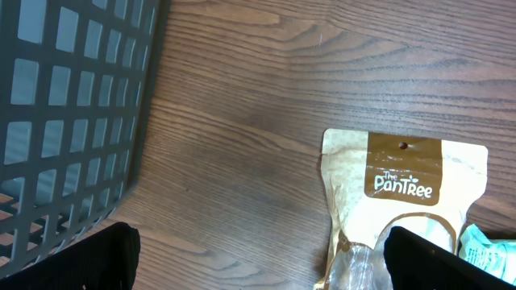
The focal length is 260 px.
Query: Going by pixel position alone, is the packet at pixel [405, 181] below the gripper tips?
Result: Nope.
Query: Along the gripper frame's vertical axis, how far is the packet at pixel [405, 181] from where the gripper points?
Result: 6.7 centimetres down.
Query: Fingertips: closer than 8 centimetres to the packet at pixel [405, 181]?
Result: Nope.
